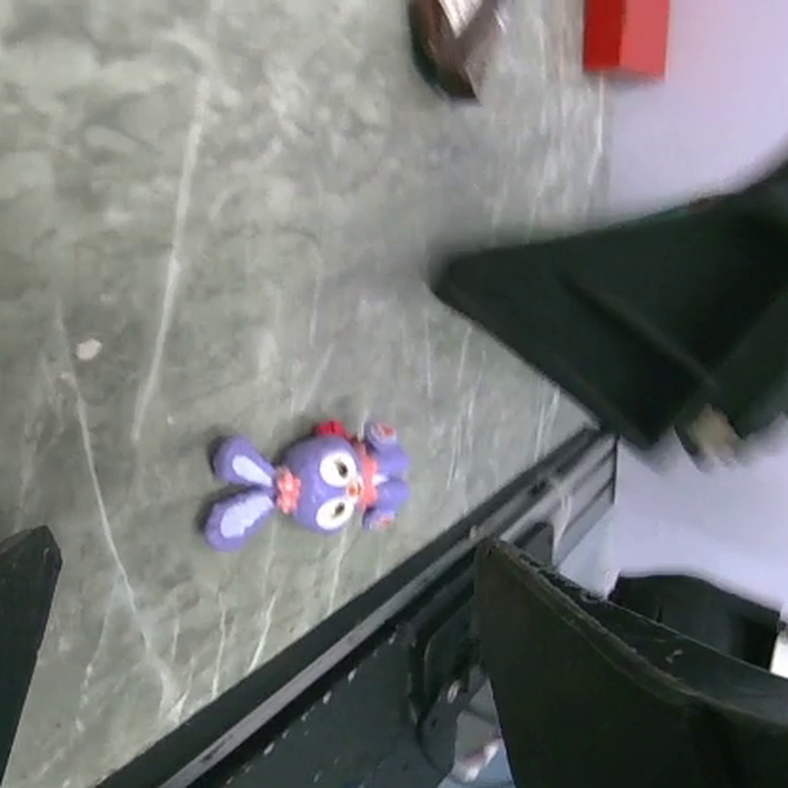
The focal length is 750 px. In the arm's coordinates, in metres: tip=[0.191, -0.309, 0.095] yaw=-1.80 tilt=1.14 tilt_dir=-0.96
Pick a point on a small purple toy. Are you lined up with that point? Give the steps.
Small purple toy: pixel (334, 474)
Spot straight below the gripper: (14, 501)
Error right in the image ≈ 0.109 m
Error up in the image ≈ -0.003 m
Image right, in the arm's axes = (cos(yaw), sin(yaw)) = (cos(-1.80), sin(-1.80)) = (-0.227, -0.974)
Image up, in the arm's axes = (-sin(yaw), cos(yaw)) = (0.974, -0.227)
Move = error right × image right + error up × image up = 0.109 × (-0.227, -0.974) + (-0.003) × (0.974, -0.227) = (-0.028, -0.105) m
New position = tip + move = (0.191, -0.309) + (-0.028, -0.105) = (0.163, -0.414) m
Distance to move = √((-0.028)² + (-0.105)²) = 0.109 m
Lined up (within 0.02 m)? 0.109 ≥ 0.02, so no
